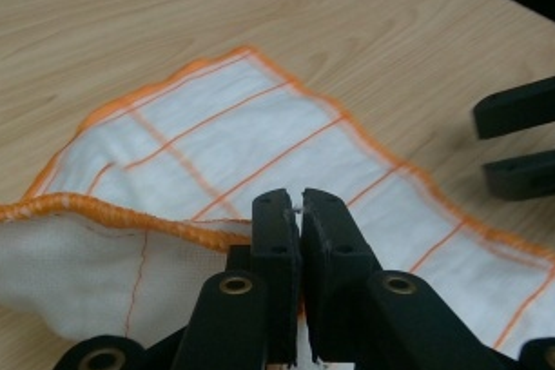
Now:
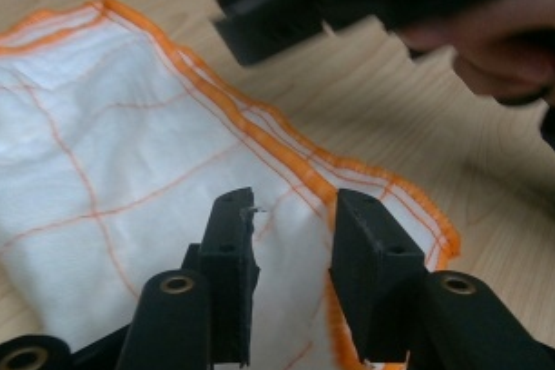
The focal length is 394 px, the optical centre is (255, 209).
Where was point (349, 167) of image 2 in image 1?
[504, 242]
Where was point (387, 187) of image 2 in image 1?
[552, 270]
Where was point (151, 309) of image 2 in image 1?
on the gripper
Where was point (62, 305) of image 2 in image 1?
hidden
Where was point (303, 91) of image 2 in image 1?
[447, 147]
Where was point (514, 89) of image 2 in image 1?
out of view
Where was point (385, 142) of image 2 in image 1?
[538, 210]
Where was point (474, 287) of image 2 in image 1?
on the gripper
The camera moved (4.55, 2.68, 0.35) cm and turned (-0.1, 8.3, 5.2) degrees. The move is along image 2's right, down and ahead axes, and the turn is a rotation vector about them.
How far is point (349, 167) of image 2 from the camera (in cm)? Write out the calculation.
In image 1: (504, 242)
Lens distortion: small
With the camera's turn undone = (504, 242) rotated by (0.1, -8.3, -5.2) degrees = (432, 220)
Shift in x = 432 - 349 = 83 px
Pixels from centre = 432 - 255 = 177 px
Depth = (focal length * move right - pixels from centre * move ahead) / shift = (394 * 4.55 - 177 * 0.35) / 83 = (1792.7 - 61.95) / 83 = 1730.75 / 83 = 20.9 cm
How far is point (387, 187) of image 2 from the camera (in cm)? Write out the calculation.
In image 1: (552, 270)
Lens distortion: small
With the camera's turn undone = (552, 270) rotated by (0.1, -8.3, -5.2) degrees = (475, 242)
Shift in x = 475 - 387 = 88 px
Pixels from centre = 475 - 255 = 220 px
Depth = (focal length * move right - pixels from centre * move ahead) / shift = (394 * 4.55 - 220 * 0.35) / 88 = (1792.7 - 77) / 88 = 1715.7 / 88 = 19.5 cm
